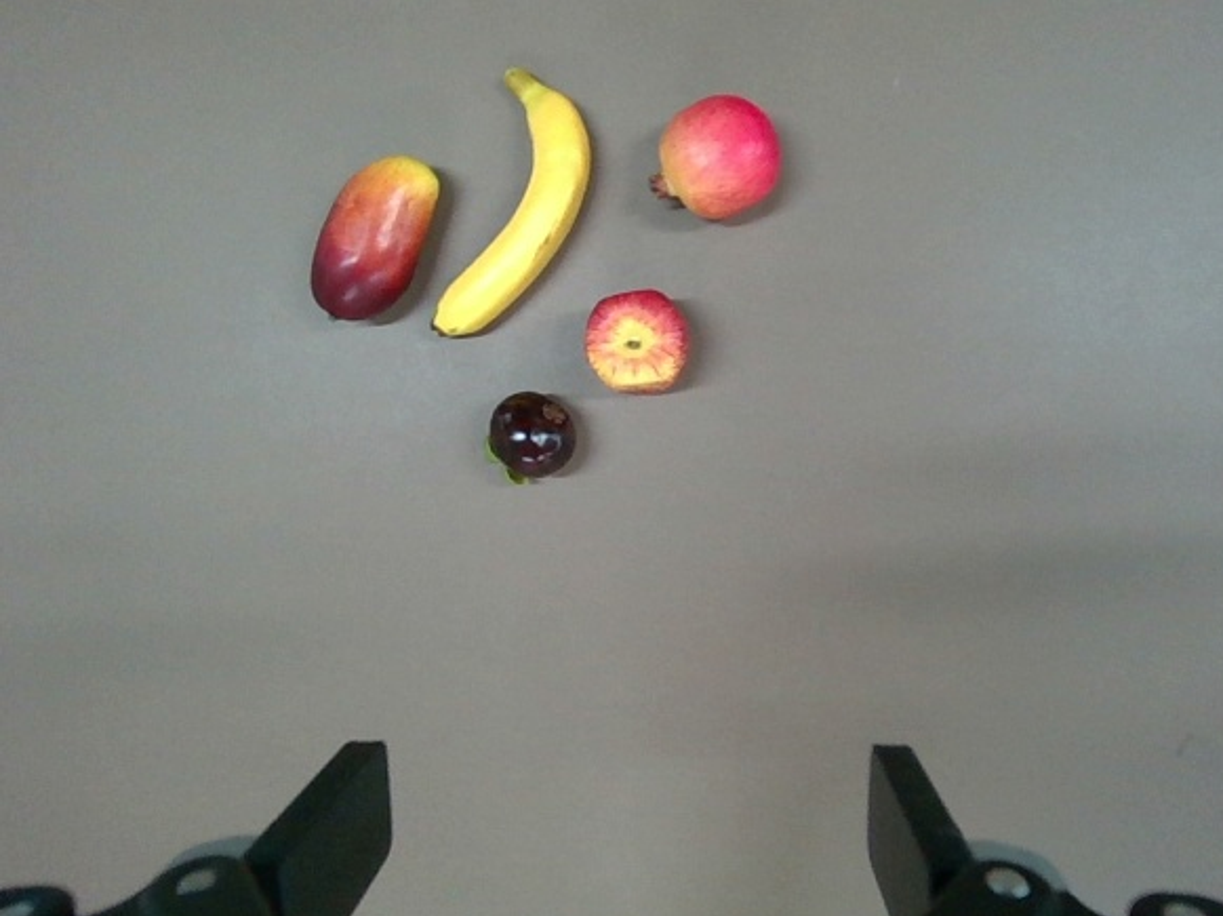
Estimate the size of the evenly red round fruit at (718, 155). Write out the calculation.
Actual span ≈ 8.0 cm
Edges: (665, 129), (776, 185)
Apparent span = √((776 - 665)² + (185 - 129)²) = 124 px
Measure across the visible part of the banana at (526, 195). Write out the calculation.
Actual span ≈ 16.6 cm
Edges: (488, 326), (557, 91)
Apparent span = √((557 - 488)² + (326 - 91)²) = 245 px
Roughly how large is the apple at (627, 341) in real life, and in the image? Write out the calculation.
Actual span ≈ 6.7 cm
Edges: (586, 341), (689, 341)
Apparent span = 689 - 586 = 103 px
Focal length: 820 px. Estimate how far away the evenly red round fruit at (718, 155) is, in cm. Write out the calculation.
Distance = focal length × actual span / apparent span = 820 × 8.0 / 124 = 52.9 cm
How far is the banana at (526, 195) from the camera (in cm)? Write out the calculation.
Distance = focal length × actual span / apparent span = 820 × 16.6 / 245 = 55.6 cm
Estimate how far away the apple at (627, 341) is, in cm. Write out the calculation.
Distance = focal length × actual span / apparent span = 820 × 6.7 / 103 = 53.3 cm
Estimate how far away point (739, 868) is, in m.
0.639
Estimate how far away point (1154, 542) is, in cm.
58.9
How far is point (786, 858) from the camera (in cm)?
63.6
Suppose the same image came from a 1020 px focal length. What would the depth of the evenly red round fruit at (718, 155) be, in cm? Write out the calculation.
Distance = focal length × actual span / apparent span = 1020 × 8.0 / 124 = 65.8 cm
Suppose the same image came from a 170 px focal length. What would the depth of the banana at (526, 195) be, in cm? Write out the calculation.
Distance = focal length × actual span / apparent span = 170 × 16.6 / 245 = 11.5 cm
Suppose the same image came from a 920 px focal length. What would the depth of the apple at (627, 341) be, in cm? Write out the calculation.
Distance = focal length × actual span / apparent span = 920 × 6.7 / 103 = 59.8 cm
